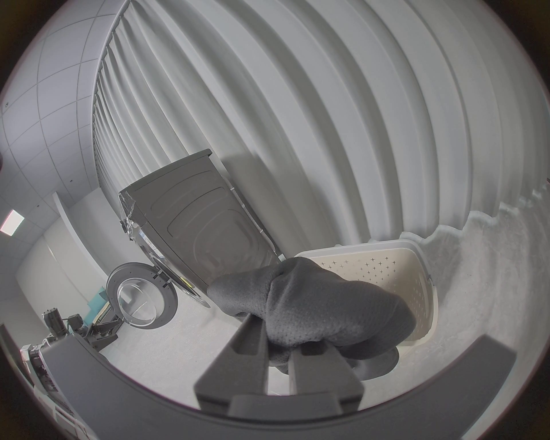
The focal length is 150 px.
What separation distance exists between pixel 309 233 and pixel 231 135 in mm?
651

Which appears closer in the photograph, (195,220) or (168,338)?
(195,220)

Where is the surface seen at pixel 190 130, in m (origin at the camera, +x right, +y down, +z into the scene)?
(-0.496, -0.517, 0.710)

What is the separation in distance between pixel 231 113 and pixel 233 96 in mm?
75

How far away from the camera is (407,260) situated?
29.5cm

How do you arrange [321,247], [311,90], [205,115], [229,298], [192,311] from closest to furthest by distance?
[229,298] → [311,90] → [205,115] → [321,247] → [192,311]

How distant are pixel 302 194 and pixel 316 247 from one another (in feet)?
1.066

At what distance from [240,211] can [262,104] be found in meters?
0.493

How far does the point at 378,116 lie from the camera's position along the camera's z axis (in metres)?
0.419

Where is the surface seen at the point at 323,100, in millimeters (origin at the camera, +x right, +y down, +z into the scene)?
(187, -464, 471)

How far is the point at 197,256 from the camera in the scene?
45.8cm

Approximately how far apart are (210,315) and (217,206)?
88.2cm

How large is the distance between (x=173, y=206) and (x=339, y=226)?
29.85 inches

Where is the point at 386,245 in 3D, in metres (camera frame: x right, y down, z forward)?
(0.291, 0.069, 0.331)

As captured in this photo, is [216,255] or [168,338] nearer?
[216,255]

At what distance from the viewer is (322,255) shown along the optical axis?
1.478 ft

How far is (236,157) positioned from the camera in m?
0.713

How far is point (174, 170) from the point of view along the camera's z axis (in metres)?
0.446

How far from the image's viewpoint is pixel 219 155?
2.254 ft

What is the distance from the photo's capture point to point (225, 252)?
21.64 inches

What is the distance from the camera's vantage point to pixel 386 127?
43.7cm

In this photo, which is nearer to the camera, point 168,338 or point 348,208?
point 348,208

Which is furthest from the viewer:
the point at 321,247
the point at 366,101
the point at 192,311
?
the point at 192,311
